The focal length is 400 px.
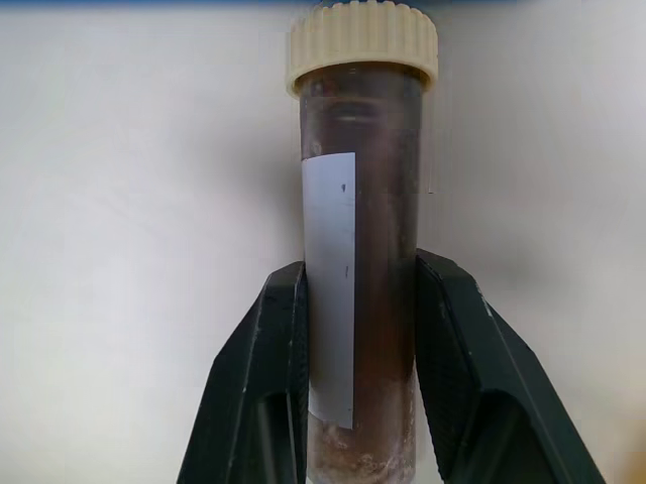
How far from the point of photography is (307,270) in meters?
0.09

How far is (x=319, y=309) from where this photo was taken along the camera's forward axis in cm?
8.2

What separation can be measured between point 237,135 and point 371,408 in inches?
2.86

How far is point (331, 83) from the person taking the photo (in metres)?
0.07

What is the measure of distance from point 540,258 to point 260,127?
0.08 meters

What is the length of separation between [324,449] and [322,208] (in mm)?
52

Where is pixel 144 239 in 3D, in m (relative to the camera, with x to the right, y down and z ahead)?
(-0.046, 0.000, 0.106)

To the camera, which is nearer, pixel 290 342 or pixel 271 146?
pixel 290 342

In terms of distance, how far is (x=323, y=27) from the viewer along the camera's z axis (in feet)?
0.24

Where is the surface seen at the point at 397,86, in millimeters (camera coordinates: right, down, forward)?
(15, -29, 75)

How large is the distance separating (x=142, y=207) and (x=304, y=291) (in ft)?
0.17

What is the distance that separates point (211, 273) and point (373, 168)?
5.5 centimetres

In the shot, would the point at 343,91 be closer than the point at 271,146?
Yes

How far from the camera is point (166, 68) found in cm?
10.2

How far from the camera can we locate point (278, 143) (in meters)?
0.10

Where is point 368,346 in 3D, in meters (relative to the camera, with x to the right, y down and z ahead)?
(0.010, 0.021, 0.080)

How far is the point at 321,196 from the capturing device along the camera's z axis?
7.8 centimetres

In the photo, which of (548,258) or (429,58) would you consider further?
(548,258)

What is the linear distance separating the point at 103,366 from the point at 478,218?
10.7 cm

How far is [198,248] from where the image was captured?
106 mm

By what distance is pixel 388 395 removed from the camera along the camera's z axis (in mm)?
83
